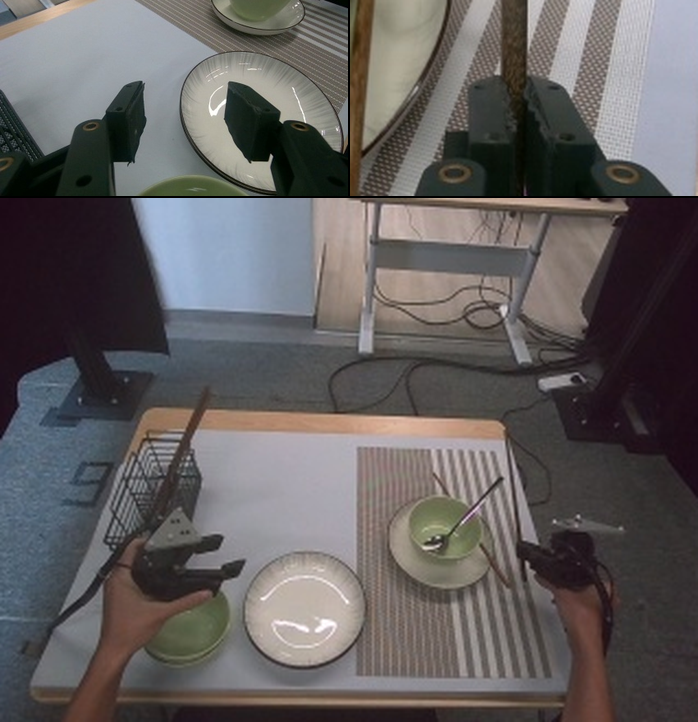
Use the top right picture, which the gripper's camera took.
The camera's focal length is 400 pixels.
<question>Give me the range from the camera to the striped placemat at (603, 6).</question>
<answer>7.3 inches.</answer>
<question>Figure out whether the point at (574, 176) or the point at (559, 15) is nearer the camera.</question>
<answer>The point at (574, 176).</answer>
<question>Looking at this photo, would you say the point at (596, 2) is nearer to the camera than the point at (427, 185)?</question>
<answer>No.</answer>
